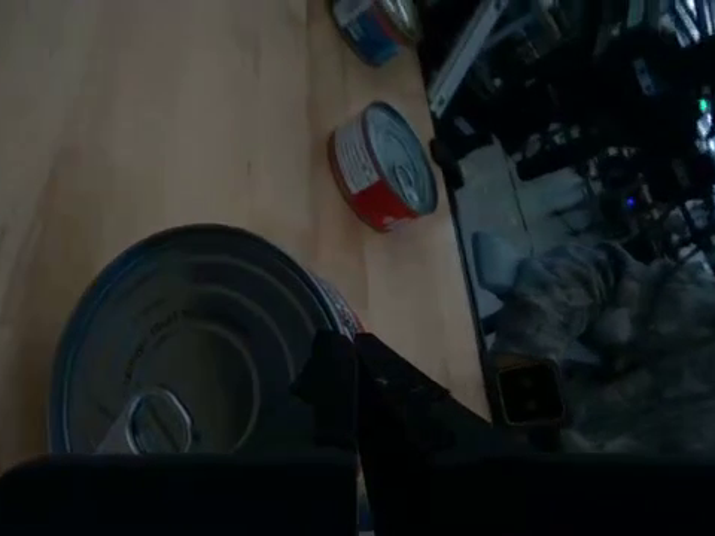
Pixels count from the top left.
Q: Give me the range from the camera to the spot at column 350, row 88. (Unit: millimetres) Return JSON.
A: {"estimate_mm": 382}
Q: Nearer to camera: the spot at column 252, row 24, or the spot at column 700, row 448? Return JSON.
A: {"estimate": "spot at column 252, row 24"}
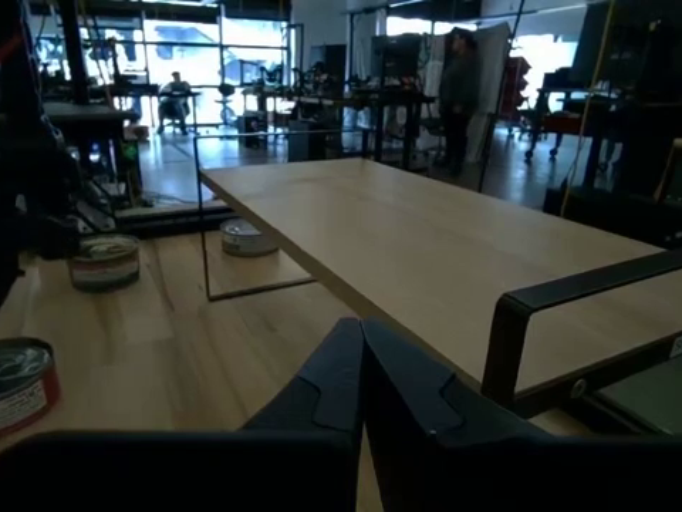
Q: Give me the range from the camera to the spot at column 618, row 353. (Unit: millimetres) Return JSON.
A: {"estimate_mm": 171}
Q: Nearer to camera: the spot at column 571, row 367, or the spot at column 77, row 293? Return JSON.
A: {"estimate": "spot at column 571, row 367"}
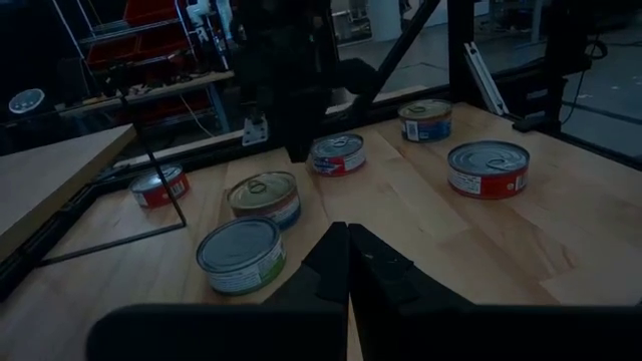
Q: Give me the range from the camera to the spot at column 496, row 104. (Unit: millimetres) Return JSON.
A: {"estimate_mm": 557}
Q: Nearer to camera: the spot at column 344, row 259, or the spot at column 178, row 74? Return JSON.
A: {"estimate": "spot at column 344, row 259"}
